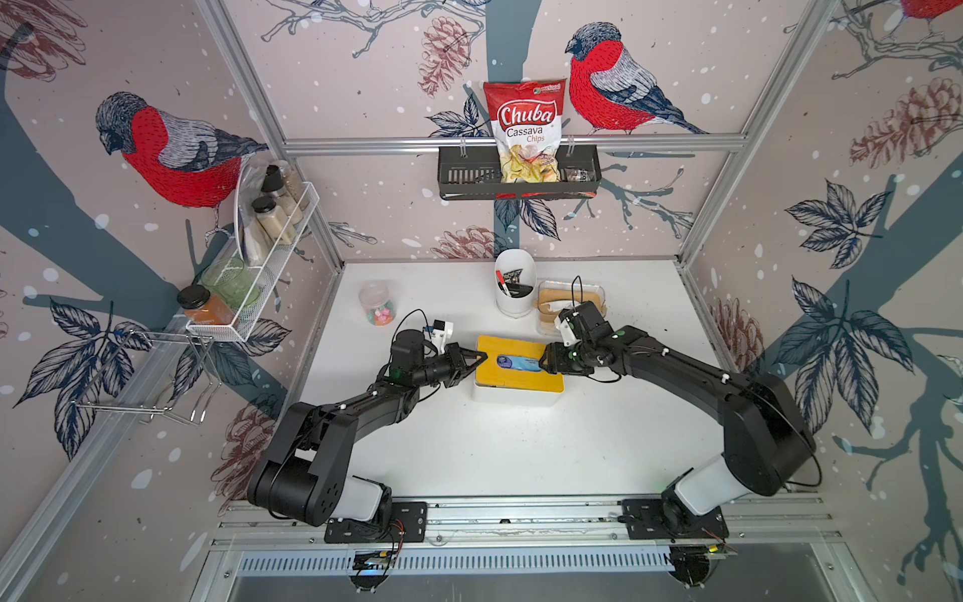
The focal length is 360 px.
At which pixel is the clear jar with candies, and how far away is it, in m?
(378, 301), 1.006 m
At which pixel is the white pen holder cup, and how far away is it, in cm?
(515, 269), 105.4 cm
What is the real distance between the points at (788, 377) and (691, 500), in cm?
45.8
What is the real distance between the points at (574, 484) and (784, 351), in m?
0.59
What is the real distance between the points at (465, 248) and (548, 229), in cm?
29.1
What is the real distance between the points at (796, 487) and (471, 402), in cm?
76.8
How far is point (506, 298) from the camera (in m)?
1.01
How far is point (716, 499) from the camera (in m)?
0.57
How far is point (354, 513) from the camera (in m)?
0.58
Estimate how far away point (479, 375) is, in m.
0.83
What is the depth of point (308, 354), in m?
1.07
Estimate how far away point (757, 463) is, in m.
0.44
